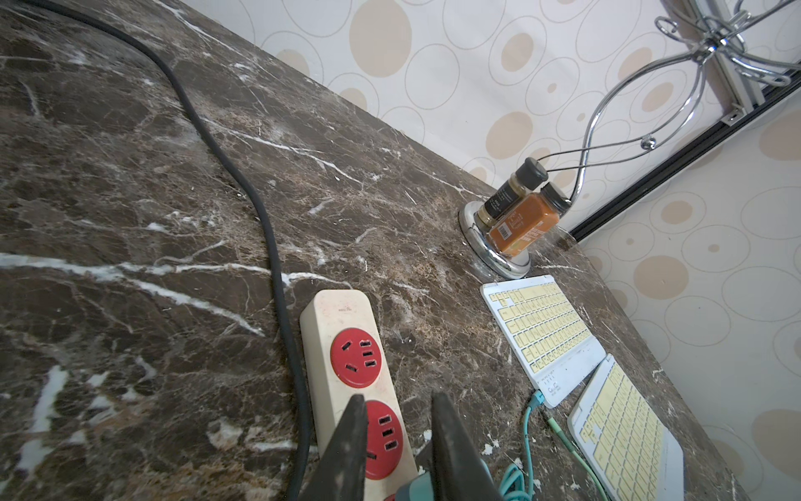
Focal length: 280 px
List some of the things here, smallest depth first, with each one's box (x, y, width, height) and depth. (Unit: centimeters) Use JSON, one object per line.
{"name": "white power strip", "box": [300, 290, 117, 211], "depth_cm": 17.9}
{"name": "white keyboard", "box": [568, 355, 116, 146], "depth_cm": 34.2}
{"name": "orange spice bottle", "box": [488, 183, 83, 74], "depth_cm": 37.5}
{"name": "white keyboard", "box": [482, 275, 124, 133], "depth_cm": 38.4}

